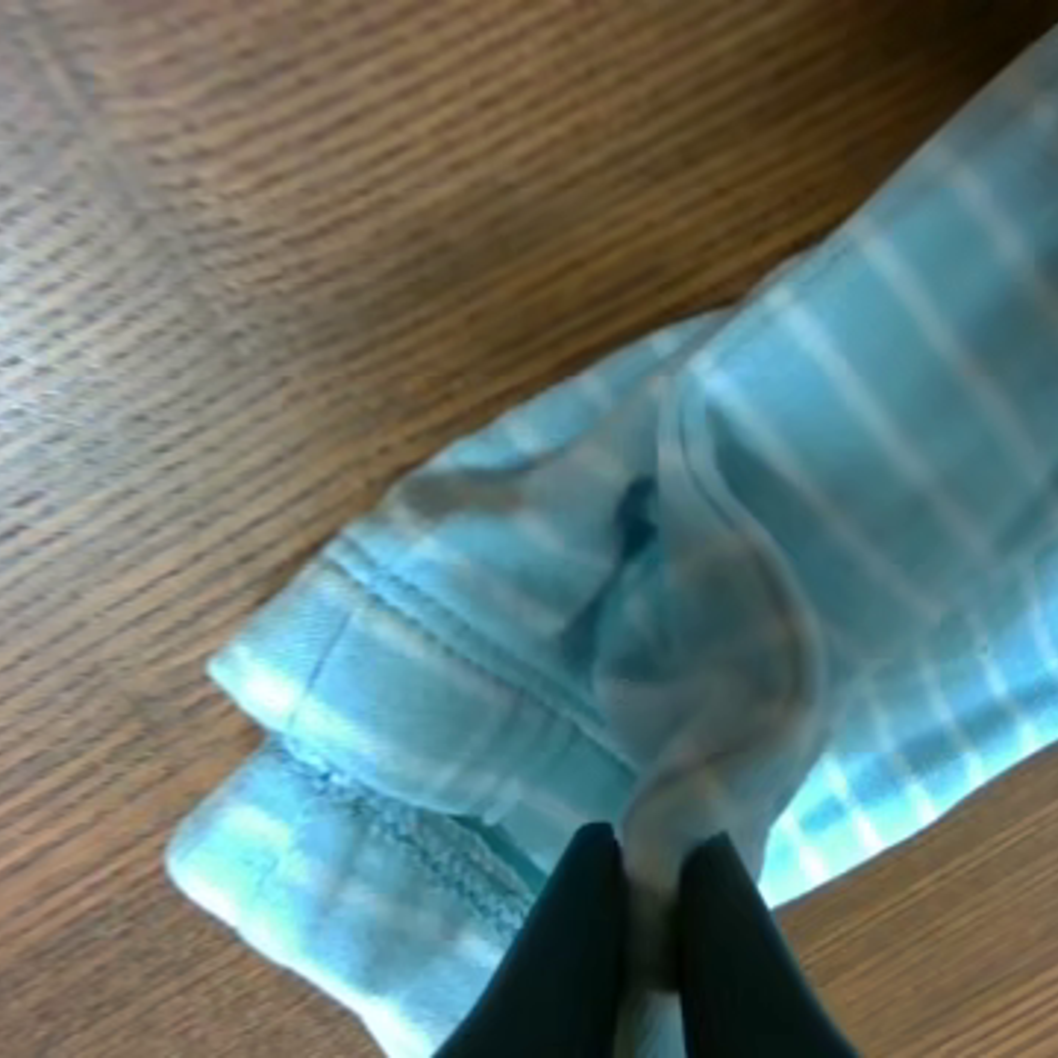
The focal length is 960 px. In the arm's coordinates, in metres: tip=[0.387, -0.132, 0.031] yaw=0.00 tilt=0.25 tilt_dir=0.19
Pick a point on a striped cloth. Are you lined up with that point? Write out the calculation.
Striped cloth: at (1044, 530)
Going straight down, the gripper lands at: (587, 680)
Error right in the image ≈ 0.069 m
Error up in the image ≈ 0.014 m
Image right, in the arm's axes = (cos(yaw), sin(yaw)) = (cos(0.00), sin(0.00)) = (1.000, 0.000)
Image up, in the arm's axes = (-sin(yaw), cos(yaw)) = (0.000, 1.000)
Move = error right × image right + error up × image up = 0.069 × (1.000, 0.000) + 0.014 × (0.000, 1.000) = (0.069, 0.014) m
Target = tip + move = (0.387, -0.132) + (0.069, 0.014) = (0.456, -0.118) m
Length of the move = √(0.069² + 0.014²) = 0.070 m
Lined up (within 0.02 m)? 0.070 ≥ 0.02, so no
